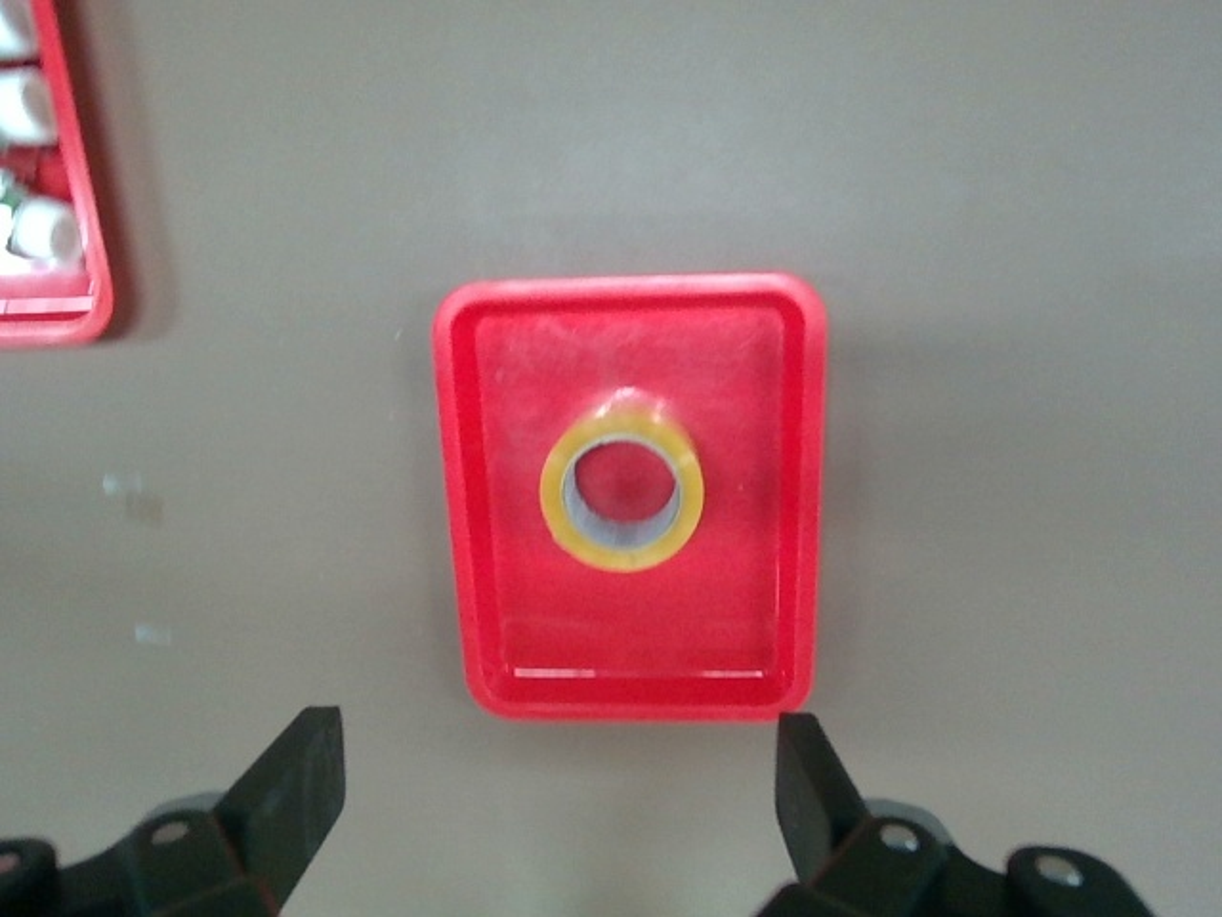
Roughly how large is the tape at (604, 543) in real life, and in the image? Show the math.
Actual span: about 11.4 cm
Opposite edges: (622, 407), (622, 572)
Apparent span = 572 - 407 = 165 px
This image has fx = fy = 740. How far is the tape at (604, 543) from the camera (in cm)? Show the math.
Distance = focal length * actual span / apparent span = 740 * 11.4 / 165 = 51.1 cm
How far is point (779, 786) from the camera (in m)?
0.14
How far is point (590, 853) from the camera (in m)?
0.64
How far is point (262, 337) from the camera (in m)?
0.54
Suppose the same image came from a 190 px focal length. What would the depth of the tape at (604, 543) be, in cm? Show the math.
Distance = focal length * actual span / apparent span = 190 * 11.4 / 165 = 13.1 cm
